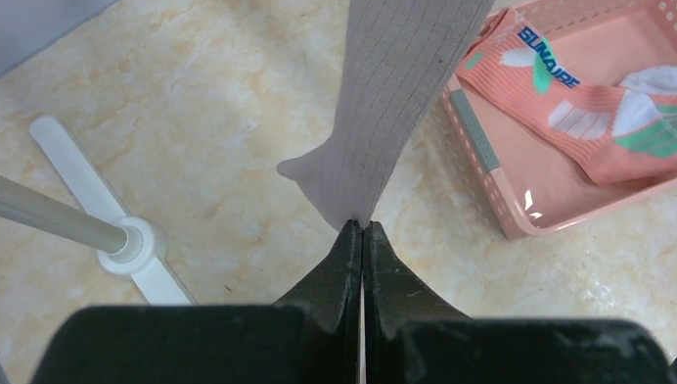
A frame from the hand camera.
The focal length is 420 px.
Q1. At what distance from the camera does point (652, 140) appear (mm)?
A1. Estimated at 382 millimetres.

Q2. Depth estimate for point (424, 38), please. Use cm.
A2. It's about 12.0 centimetres away.

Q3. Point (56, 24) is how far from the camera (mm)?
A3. Maybe 537 millimetres.

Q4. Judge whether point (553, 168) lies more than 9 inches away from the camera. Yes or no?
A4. yes

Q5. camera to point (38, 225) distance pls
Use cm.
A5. It's roughly 30.6 centimetres from the lens.

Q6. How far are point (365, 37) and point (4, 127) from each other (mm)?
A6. Around 542 millimetres.

